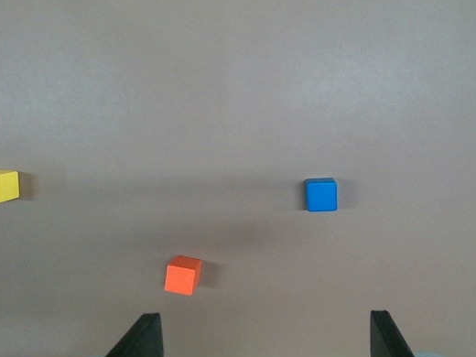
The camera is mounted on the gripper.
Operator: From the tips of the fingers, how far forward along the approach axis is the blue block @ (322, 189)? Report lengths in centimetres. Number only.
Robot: 42.7
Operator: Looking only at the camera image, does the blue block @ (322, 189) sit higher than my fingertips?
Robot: yes
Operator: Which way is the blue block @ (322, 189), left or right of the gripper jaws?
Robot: right
